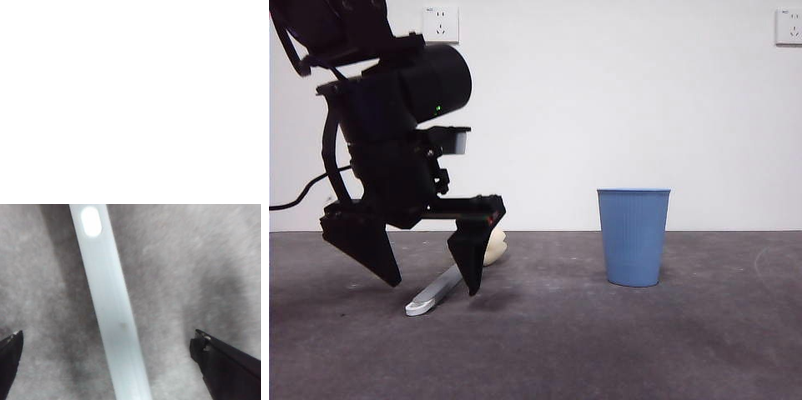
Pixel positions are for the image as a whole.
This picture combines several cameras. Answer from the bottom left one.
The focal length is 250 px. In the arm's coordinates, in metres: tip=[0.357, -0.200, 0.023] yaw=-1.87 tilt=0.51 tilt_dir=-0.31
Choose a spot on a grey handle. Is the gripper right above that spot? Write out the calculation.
Grey handle: pixel (107, 294)
Where the gripper would land: (108, 339)
Gap right in the image ≈ 0.000 m
Gap up in the image ≈ 0.023 m
Image right, in the arm's axes = (cos(yaw), sin(yaw)) = (cos(-1.87), sin(-1.87)) = (-0.295, -0.956)
Image up, in the arm's axes = (-sin(yaw), cos(yaw)) = (0.956, -0.295)
Move = gap right * image right + gap up * image up = 0.000 * (-0.295, -0.956) + 0.023 * (0.956, -0.295) = (0.022, -0.007) m
Goal = tip + move = (0.357, -0.200) + (0.022, -0.007) = (0.379, -0.207) m
Distance to move = sqrt(0.022^2 + (-0.007)^2) = 0.023 m
Lined up (within 0.02 m)? 0.023 >= 0.02, so no
